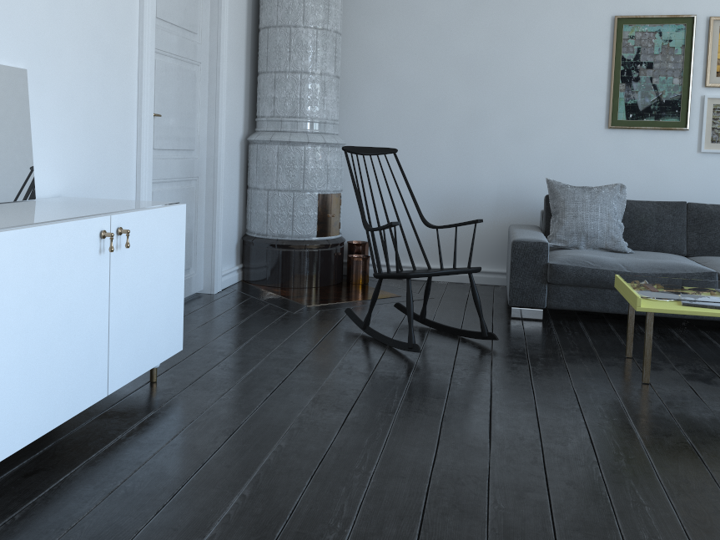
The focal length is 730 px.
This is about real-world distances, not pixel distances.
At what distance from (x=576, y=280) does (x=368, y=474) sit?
2456 millimetres

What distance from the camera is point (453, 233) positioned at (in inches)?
221

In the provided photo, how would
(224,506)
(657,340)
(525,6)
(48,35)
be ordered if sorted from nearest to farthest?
(224,506) < (48,35) < (657,340) < (525,6)

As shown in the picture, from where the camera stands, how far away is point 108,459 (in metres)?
2.34

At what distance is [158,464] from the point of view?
2321 millimetres

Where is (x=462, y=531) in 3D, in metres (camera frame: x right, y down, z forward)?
(0.27, 0.68, 1.98)

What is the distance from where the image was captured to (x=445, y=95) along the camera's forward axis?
5461mm

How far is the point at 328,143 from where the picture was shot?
5125 mm

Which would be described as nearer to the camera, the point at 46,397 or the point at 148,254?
the point at 46,397

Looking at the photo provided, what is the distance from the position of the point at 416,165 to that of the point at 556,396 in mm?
2860

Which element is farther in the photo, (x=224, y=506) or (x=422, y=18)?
(x=422, y=18)

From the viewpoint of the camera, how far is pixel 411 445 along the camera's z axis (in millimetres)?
2528

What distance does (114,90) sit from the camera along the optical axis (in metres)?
3.46

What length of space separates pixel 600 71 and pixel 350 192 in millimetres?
2071

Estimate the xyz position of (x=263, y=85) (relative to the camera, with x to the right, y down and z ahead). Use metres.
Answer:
(-0.69, -1.31, 5.15)

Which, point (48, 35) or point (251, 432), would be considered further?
point (48, 35)

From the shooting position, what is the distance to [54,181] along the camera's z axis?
3070 millimetres

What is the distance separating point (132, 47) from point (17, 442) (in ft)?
7.16

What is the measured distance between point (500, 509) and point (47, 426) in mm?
1324

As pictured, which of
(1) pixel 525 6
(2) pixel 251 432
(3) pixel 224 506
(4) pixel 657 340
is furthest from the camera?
(1) pixel 525 6

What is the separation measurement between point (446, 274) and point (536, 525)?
5.89 ft

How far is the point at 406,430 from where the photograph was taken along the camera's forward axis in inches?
105

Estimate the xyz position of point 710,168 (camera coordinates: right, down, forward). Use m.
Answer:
(2.52, -0.73, 5.20)
